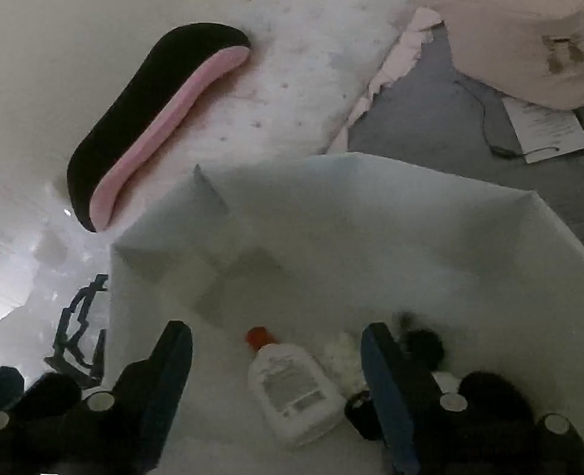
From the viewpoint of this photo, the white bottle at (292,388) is 28.0 centimetres away.
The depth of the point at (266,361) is 31.0 centimetres.
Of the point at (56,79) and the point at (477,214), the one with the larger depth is the point at (56,79).
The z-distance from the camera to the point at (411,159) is 36.7 centimetres.
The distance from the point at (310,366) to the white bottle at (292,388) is 2.3 centimetres.
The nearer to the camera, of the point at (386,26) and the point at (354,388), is the point at (354,388).
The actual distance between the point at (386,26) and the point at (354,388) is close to 44.1 centimetres.
